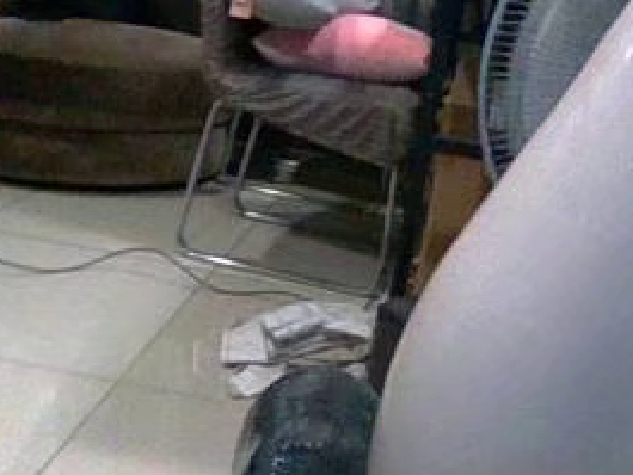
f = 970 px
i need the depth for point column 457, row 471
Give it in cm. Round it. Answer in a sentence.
Measured from the camera, point column 457, row 471 is 6 cm away.
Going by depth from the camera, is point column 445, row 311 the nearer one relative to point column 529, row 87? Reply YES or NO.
YES
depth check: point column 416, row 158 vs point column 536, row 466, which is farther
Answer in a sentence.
Of point column 416, row 158 and point column 536, row 466, the more distant from the viewpoint is point column 416, row 158.
